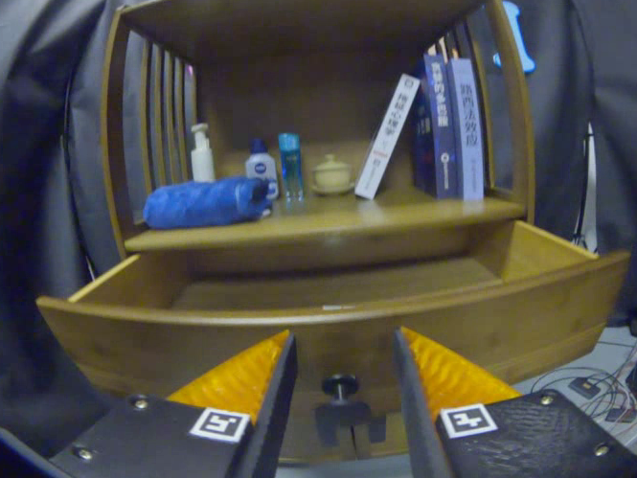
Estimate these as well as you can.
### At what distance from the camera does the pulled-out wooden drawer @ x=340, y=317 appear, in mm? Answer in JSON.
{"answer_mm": 174}

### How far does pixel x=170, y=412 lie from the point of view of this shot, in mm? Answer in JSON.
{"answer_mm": 69}

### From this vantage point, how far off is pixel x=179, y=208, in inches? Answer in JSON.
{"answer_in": 15.4}

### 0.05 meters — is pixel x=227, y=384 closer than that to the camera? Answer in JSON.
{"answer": false}

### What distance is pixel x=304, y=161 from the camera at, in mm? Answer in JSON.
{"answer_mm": 662}

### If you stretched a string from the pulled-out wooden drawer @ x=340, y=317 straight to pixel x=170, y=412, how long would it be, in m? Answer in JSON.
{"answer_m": 0.119}

